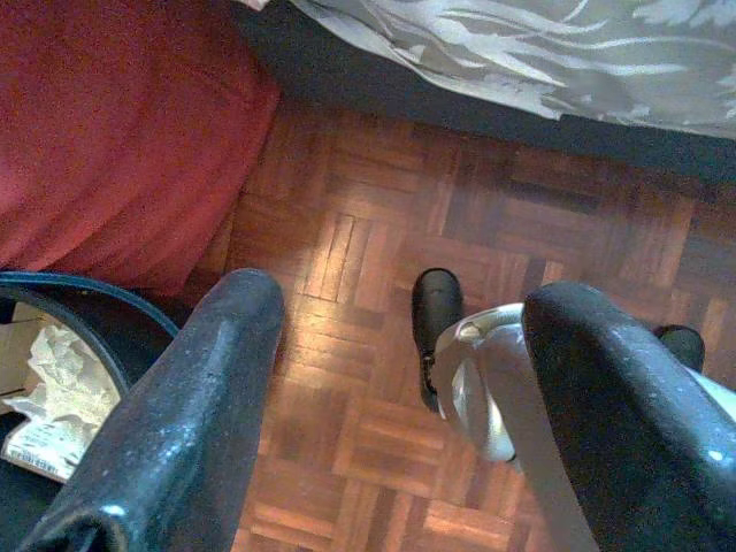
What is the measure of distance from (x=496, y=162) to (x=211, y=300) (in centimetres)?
61.1

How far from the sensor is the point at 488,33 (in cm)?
32.5

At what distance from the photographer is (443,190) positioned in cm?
64.5

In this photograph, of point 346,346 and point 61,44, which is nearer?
point 61,44

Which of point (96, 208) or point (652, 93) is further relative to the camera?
point (96, 208)

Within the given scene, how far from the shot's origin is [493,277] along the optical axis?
647 millimetres

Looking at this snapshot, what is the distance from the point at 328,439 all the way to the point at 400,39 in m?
0.551

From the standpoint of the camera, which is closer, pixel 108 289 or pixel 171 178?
pixel 108 289

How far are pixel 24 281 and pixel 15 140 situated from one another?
0.380ft

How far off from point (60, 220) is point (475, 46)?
36.7 centimetres

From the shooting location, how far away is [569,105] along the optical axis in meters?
0.414

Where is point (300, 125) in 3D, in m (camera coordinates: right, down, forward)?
(-0.098, -0.214, 0.655)

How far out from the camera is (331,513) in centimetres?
70.0

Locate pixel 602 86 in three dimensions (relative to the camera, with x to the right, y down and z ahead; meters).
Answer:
(0.189, -0.153, 0.367)

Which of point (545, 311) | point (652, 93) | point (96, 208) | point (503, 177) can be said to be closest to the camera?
point (545, 311)

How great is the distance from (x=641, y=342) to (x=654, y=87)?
0.368 metres

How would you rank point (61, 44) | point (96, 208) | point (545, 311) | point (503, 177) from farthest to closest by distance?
point (503, 177)
point (96, 208)
point (61, 44)
point (545, 311)

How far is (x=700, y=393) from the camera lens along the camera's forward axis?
6.2cm

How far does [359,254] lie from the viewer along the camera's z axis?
2.181 ft

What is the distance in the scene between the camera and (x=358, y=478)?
68.9cm

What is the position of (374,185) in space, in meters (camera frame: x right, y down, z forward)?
(0.007, -0.128, 0.654)

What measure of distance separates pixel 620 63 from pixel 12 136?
439mm

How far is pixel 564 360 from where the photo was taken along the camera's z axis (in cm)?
8.5
